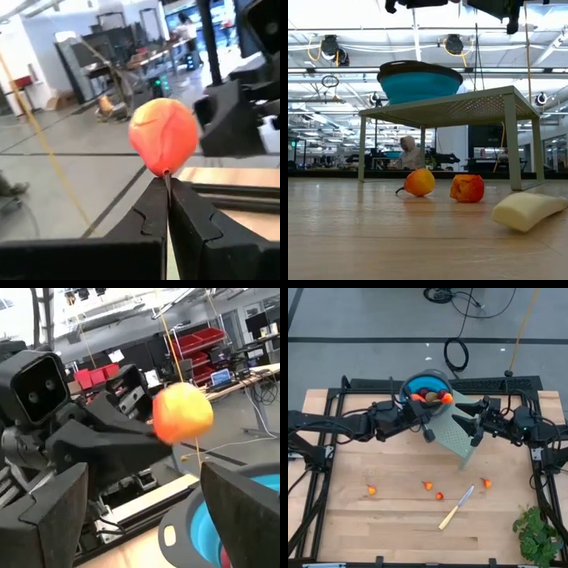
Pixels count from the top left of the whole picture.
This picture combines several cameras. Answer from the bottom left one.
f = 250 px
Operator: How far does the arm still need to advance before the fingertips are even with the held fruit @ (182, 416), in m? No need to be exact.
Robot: The axial distance from the jaws to the held fruit @ (182, 416) is 0.02m.
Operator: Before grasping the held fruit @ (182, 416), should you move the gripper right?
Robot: yes
